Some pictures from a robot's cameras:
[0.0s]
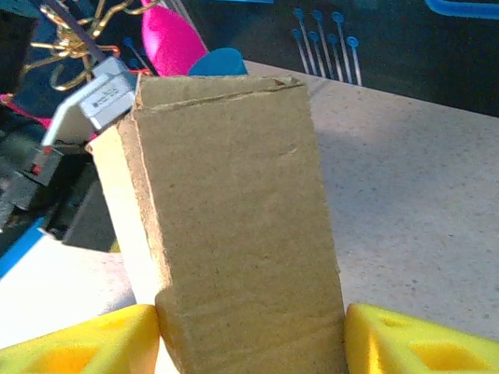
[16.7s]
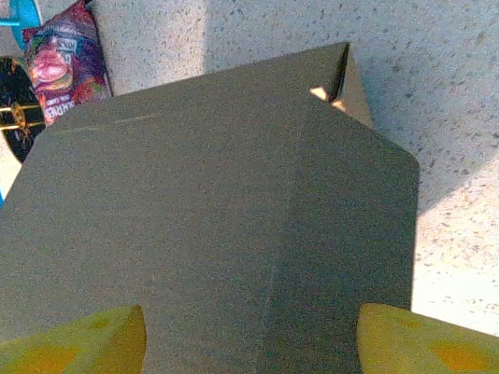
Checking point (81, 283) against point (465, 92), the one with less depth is point (81, 283).
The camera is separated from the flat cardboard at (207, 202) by 12.7 centimeters.
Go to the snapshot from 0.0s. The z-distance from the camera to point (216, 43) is 81.8 centimeters.
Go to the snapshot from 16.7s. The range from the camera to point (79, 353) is 6.7 centimeters.
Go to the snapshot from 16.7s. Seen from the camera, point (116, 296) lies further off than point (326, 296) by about 2.5 centimeters.
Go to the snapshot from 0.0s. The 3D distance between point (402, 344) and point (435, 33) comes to 48.3 centimeters.
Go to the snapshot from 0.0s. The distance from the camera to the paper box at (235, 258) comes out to 8.2 centimeters.
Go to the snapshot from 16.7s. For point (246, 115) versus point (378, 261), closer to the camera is point (378, 261).
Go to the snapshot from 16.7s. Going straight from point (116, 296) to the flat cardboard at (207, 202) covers 4.8 centimeters.
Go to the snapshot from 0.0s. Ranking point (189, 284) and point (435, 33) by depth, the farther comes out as point (435, 33).
